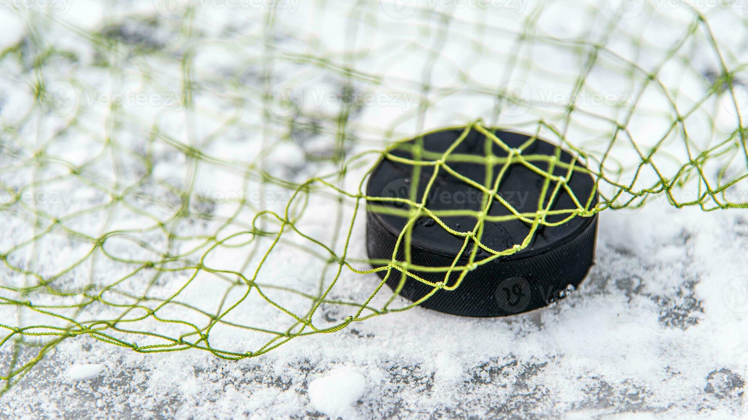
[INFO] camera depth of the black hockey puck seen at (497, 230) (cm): 35.1
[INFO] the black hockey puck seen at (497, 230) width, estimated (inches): 3.0
